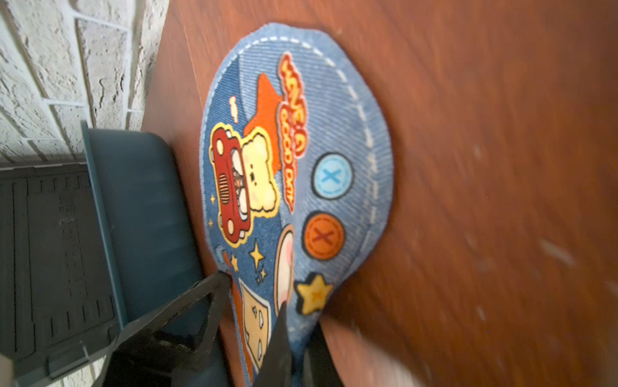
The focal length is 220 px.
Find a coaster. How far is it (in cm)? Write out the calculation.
Pixel: (297, 156)
Edge pixels: (285, 25), (309, 336)
Span in pixels = sqrt((309 - 285)^2 + (336 - 25)^2) = 312 px
Real span: about 10.2 cm
Depth = focal length * real span / span in pixels = 220 * 10.2 / 312 = 7.2 cm
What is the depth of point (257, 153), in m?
0.109
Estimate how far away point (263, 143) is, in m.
0.104
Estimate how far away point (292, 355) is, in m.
0.066
